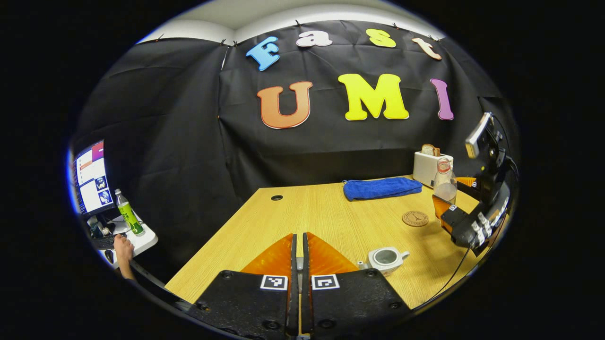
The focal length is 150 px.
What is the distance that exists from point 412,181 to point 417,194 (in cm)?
8.0

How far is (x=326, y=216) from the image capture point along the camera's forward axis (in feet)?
1.496

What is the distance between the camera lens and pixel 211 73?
0.638 metres

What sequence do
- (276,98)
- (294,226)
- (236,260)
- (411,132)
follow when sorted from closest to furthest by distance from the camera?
1. (236,260)
2. (294,226)
3. (411,132)
4. (276,98)

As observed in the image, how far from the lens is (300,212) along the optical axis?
0.497 meters

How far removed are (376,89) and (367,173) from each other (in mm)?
487

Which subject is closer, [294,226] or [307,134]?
[294,226]

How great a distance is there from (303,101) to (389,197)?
2.083 feet

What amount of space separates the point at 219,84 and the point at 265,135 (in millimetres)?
542

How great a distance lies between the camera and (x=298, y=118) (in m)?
0.700

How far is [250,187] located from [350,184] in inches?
21.43

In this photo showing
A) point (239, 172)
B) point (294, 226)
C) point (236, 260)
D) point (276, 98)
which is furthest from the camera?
point (239, 172)

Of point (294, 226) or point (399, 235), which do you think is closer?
point (399, 235)

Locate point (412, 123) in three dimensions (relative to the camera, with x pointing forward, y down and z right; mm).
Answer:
(568, -273, 560)

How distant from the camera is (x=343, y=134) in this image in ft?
2.185

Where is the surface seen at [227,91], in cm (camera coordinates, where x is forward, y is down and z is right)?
(72.3, -56.0, -44.9)

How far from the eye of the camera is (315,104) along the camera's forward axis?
0.671 m

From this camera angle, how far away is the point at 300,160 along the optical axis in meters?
0.736

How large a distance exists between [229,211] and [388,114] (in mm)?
1043

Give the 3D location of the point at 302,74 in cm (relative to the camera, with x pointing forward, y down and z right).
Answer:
(65.8, -59.4, 1.0)

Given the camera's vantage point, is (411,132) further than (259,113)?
No

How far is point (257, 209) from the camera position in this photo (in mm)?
531

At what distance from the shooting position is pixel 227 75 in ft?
2.314
